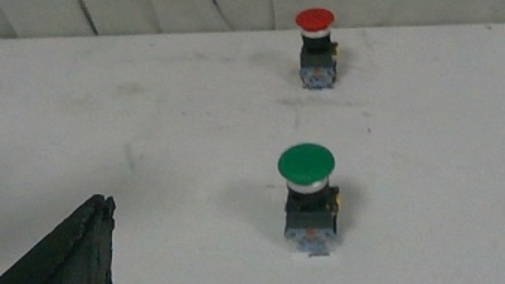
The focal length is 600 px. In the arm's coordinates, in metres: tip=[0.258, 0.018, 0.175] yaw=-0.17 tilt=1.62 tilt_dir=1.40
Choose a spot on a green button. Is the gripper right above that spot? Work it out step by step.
Green button: at (307, 165)
Spot straight below the gripper: below the image
Offset right in the image ≈ -0.008 m
Offset up in the image ≈ 0.245 m
Image right, in the arm's axes = (cos(yaw), sin(yaw)) = (cos(-0.17), sin(-0.17)) = (0.986, -0.169)
Image up, in the arm's axes = (-sin(yaw), cos(yaw)) = (0.169, 0.986)
Move = offset right × image right + offset up × image up = -0.008 × (0.986, -0.169) + 0.245 × (0.169, 0.986) = (0.034, 0.243) m
Target = tip + move = (0.258, 0.018) + (0.034, 0.243) = (0.292, 0.261) m
Distance to move = √(0.034² + 0.243²) = 0.245 m
Lined up (within 0.02 m)? 0.245 ≥ 0.02, so no
